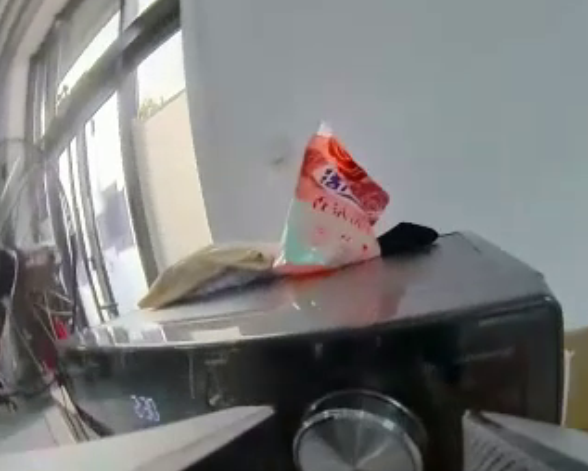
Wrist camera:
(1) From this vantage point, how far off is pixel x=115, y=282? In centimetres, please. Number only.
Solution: 230
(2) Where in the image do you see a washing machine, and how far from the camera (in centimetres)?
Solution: x=429, y=297, 14 cm
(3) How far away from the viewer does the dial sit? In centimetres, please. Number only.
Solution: 10
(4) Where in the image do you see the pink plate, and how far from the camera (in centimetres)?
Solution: No pink plate in this image
